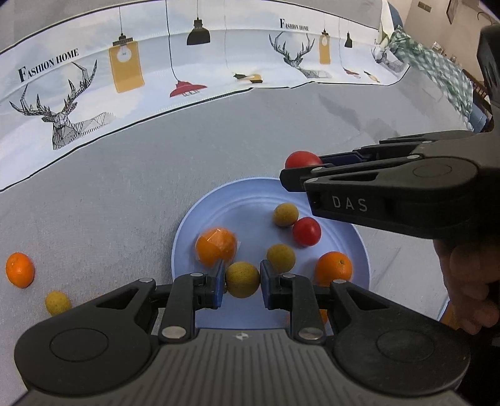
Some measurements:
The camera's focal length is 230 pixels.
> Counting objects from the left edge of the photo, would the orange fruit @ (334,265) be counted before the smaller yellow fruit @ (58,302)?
No
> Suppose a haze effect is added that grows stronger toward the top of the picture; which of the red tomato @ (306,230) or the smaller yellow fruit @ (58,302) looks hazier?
The red tomato
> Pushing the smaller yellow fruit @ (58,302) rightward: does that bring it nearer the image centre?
Yes
